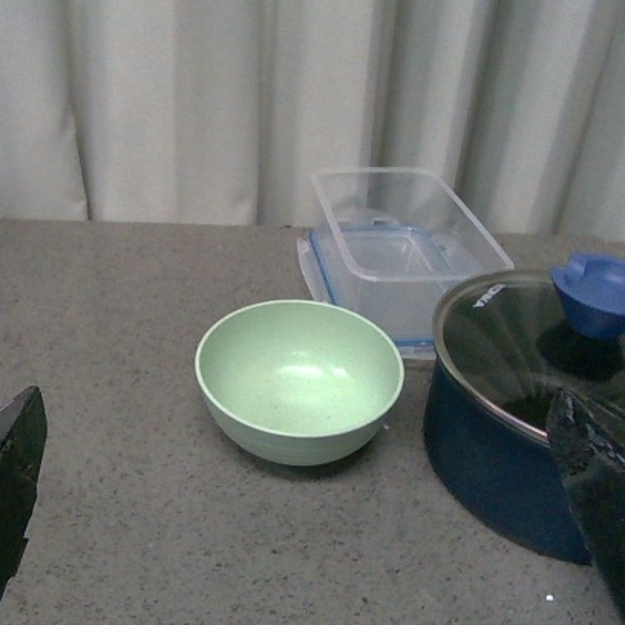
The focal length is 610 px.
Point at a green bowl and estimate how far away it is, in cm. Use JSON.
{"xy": [301, 379], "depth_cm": 45.0}
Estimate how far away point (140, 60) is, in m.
0.59
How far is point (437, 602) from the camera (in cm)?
31.7
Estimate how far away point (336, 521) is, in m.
0.36
